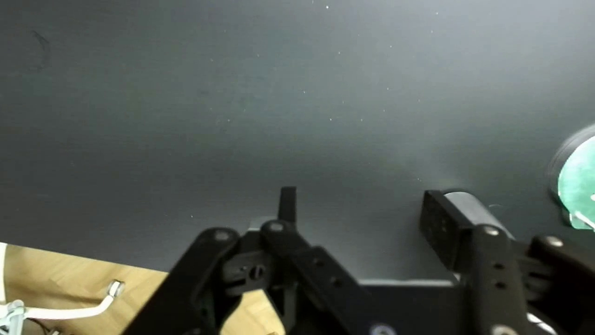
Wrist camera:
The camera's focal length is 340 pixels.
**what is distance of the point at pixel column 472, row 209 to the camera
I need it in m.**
0.488

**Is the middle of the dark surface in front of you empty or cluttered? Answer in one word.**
Empty

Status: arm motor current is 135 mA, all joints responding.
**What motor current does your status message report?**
135 mA

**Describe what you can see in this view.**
A large, dark, smooth surface with a few pale specks fills most of the view, with black gripper parts reaching in from the bottom. A round green item is partly visible at the right edge, and a grey, rounded object is partly hidden behind the right side of the gripper. Light wood-look flooring and some white tubular parts show at the lower left.

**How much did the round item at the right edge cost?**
I can't tell its price from this photo.

